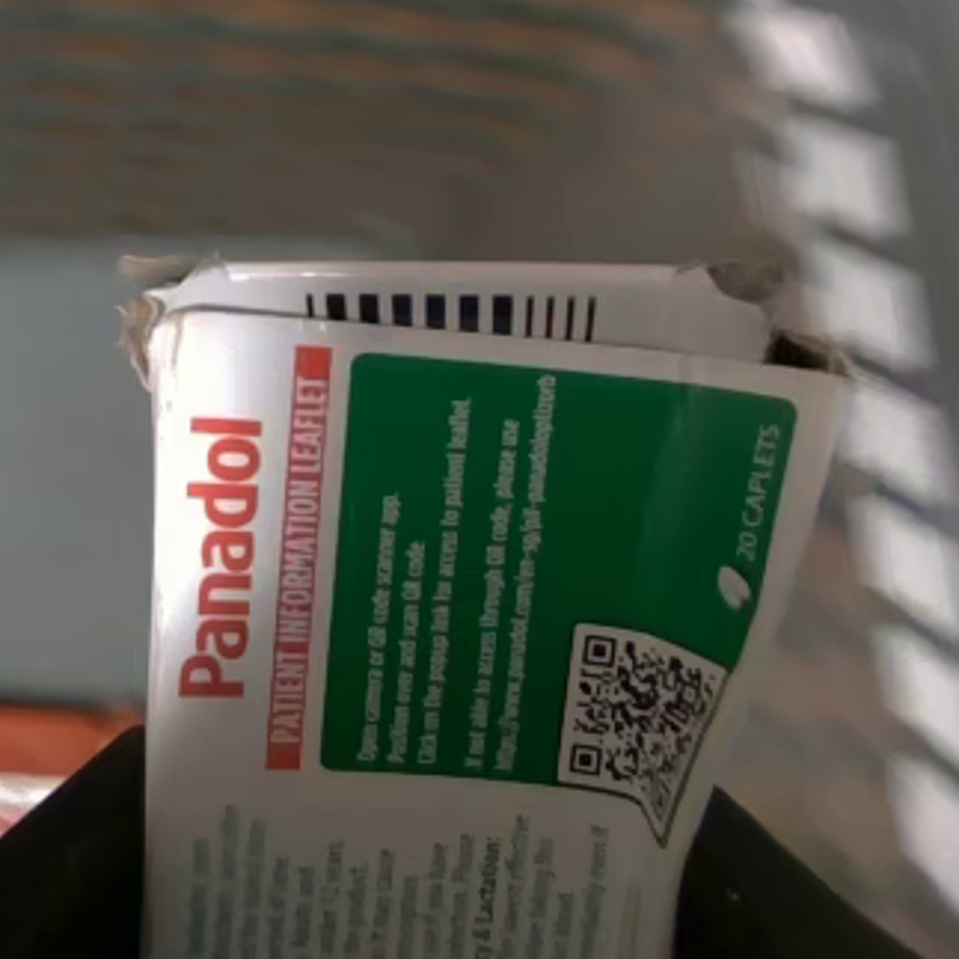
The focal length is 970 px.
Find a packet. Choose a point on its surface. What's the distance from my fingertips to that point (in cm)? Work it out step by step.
Where the fingertips would meet: at (365, 779), depth ≈ 9.5 cm
Packet: at (482, 512), depth ≈ 7.3 cm
Forward = object depth − fingertip depth = 7.3 − 9.5 = -2.2 cm
Right of the fingertips ≈ 0.9 cm
Down from the fingertips ≈ -2.8 cm
Straight-line distance = √(forward² + right² + down²) = √((-2.2)² + 0.9² + (-2.8)²) = 3.7 cm
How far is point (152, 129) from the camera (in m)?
0.28
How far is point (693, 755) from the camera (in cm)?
7.4
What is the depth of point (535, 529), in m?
0.07
